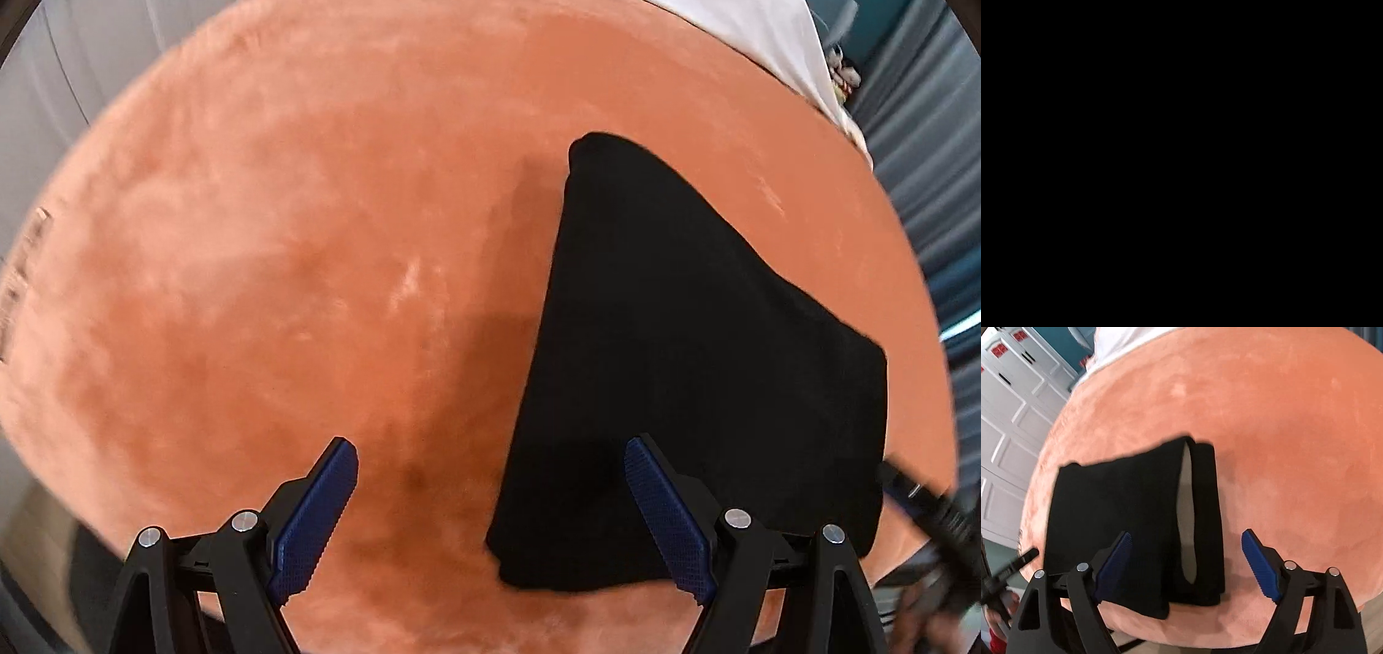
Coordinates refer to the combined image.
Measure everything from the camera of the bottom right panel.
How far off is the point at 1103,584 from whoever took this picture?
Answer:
The depth is 6.6 cm.
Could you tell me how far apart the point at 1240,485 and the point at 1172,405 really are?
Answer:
Around 21.0 cm.
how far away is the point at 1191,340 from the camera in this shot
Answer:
Looks like 42.9 cm.
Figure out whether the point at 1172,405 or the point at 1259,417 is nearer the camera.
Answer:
The closer one is the point at 1259,417.
